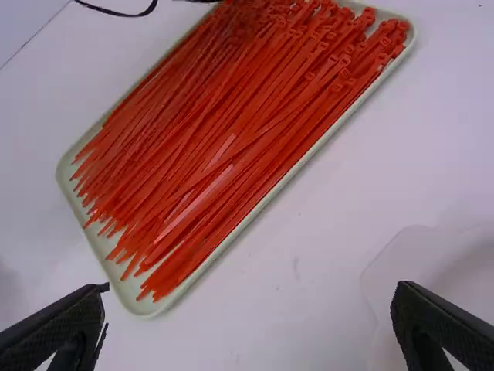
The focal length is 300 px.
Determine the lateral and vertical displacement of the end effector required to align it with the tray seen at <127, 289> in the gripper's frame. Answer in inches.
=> To center the tray seen at <127, 289> on the tool axis, the gripper moves 4.5 inches to the left and 5.3 inches down.
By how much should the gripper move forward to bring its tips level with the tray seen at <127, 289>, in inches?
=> Measured along the approach axis, the fingertips are short of the tray seen at <127, 289> by 5.6 inches.
